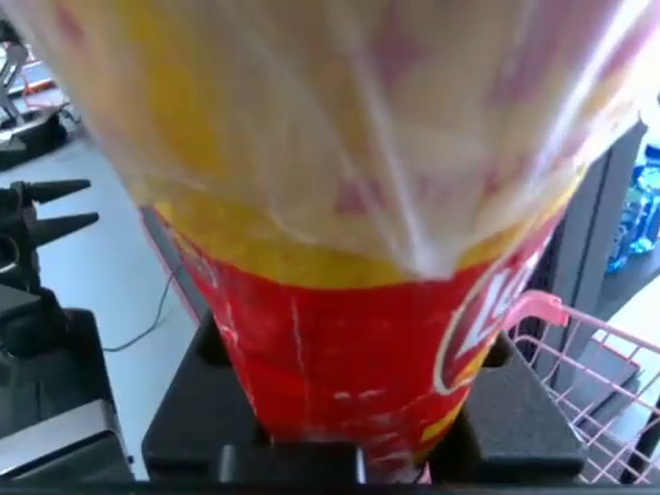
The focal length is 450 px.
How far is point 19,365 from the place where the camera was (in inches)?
22.76

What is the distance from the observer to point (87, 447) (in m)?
0.503

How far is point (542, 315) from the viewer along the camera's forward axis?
515 mm

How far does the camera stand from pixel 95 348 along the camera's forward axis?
61.6 centimetres

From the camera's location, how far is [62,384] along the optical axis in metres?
0.561

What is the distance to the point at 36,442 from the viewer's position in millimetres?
498

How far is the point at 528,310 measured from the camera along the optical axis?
1.678ft

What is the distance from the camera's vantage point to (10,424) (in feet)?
1.694

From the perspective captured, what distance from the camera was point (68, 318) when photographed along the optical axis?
0.641 meters
